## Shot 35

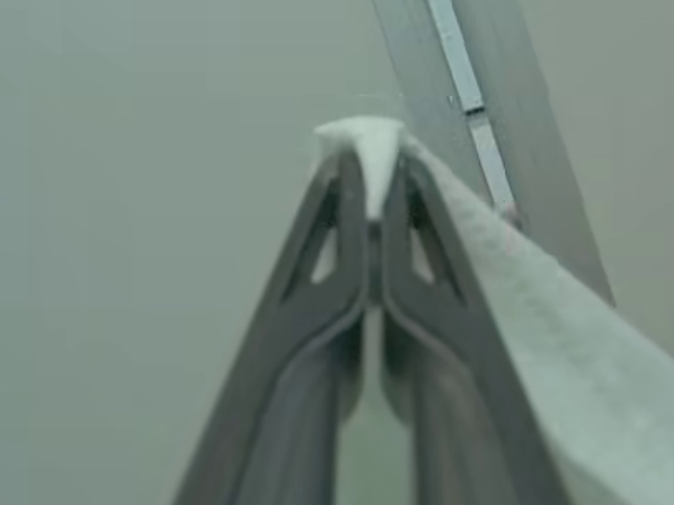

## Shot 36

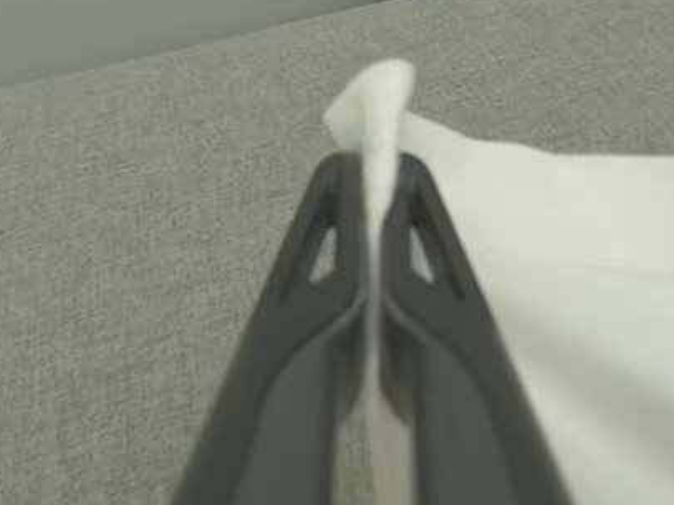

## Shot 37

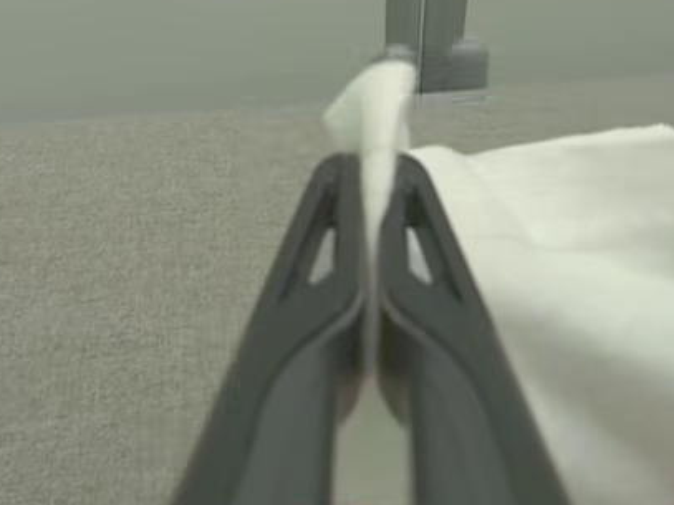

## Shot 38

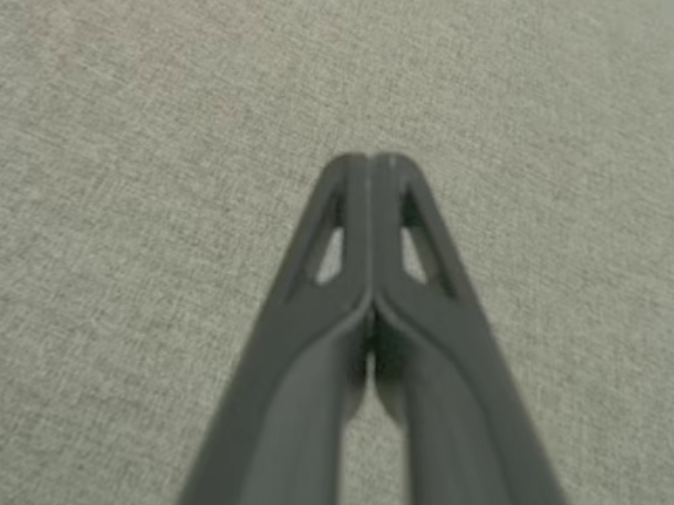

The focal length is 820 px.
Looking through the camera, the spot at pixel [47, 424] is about 17 cm away.
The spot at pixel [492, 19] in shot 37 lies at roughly 70 cm from the camera.
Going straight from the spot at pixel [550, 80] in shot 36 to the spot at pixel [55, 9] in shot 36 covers 43 cm.
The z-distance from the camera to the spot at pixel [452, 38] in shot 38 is 29 cm.
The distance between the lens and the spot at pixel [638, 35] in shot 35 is 46 cm.
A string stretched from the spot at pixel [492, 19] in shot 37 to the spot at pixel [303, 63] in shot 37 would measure 17 cm.
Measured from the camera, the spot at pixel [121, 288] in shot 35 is 46 cm away.
